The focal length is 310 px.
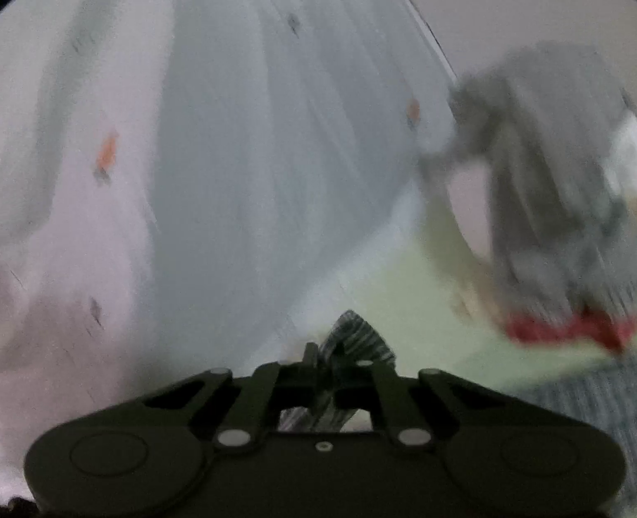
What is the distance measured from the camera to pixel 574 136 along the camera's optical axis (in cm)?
14.8

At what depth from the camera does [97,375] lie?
33.4cm

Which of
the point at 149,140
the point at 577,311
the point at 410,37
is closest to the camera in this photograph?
the point at 577,311

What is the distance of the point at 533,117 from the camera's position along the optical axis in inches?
6.67

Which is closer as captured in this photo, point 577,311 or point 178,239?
point 577,311

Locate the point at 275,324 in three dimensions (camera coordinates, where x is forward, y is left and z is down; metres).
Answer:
(0.454, 0.065, 0.098)

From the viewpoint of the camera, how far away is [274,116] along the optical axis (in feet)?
1.25

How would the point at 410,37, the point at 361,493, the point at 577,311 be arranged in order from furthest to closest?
1. the point at 410,37
2. the point at 577,311
3. the point at 361,493

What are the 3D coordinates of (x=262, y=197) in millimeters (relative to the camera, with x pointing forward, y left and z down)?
(404, 75, -82)

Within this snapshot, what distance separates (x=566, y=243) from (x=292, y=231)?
343 mm

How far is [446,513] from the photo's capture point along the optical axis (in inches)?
1.28

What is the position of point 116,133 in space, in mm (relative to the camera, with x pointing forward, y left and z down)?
(296, 247, -155)

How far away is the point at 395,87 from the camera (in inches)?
18.08

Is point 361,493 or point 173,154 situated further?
point 173,154

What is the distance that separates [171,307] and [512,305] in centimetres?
39.5

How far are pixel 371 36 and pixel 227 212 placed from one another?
378 millimetres

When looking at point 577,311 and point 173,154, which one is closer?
point 577,311

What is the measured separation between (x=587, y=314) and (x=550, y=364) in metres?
0.06

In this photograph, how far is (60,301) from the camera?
305 mm

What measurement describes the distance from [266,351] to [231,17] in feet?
1.65

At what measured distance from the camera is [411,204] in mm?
518

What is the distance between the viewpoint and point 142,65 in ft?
0.98

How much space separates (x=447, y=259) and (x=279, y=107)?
1.021ft
